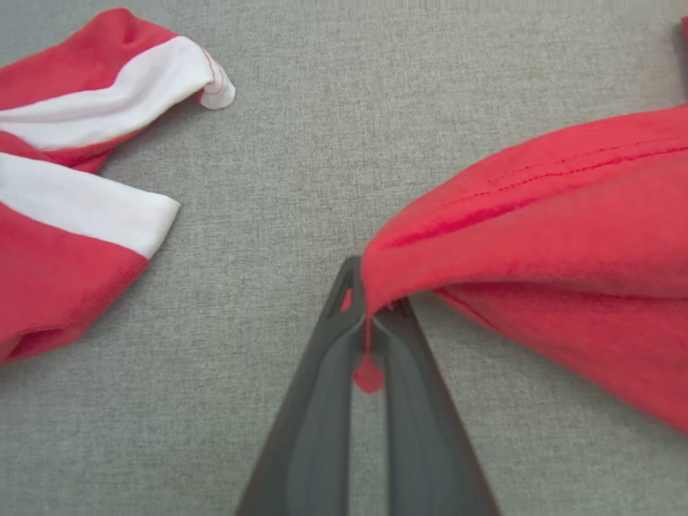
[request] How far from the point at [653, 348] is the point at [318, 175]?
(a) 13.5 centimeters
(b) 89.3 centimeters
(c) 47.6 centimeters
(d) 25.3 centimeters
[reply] a
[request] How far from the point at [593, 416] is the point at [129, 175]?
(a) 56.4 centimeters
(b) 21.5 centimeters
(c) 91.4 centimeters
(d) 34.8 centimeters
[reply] b
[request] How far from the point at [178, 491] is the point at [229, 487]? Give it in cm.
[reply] 2.0 centimeters.
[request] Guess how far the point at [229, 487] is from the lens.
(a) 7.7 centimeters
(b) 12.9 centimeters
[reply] b
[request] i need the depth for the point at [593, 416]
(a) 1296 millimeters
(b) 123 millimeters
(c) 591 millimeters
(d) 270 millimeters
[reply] b
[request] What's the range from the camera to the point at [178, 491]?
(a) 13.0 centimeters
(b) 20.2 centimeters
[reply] a
